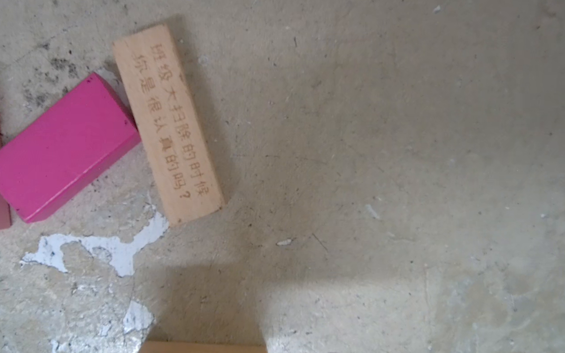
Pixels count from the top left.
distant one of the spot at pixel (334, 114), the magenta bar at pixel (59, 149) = the spot at pixel (334, 114)
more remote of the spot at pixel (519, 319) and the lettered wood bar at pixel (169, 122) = the spot at pixel (519, 319)
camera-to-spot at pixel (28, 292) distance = 124 millimeters
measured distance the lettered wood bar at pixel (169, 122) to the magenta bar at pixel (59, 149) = 46 millimeters
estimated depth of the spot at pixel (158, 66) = 122 millimeters
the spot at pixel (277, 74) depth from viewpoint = 144 millimeters
